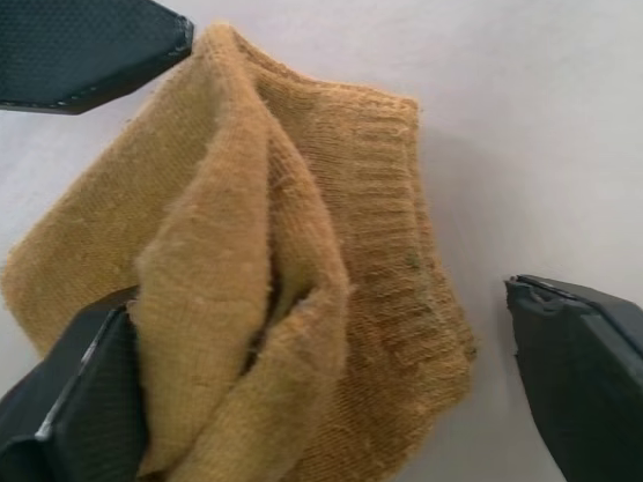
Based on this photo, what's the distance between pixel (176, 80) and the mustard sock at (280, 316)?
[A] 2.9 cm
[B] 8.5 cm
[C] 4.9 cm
C
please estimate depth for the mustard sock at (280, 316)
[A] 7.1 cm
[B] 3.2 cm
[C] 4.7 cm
A
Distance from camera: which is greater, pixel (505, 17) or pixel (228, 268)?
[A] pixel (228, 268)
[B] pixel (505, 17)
B
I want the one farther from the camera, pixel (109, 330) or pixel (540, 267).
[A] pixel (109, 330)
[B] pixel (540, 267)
B
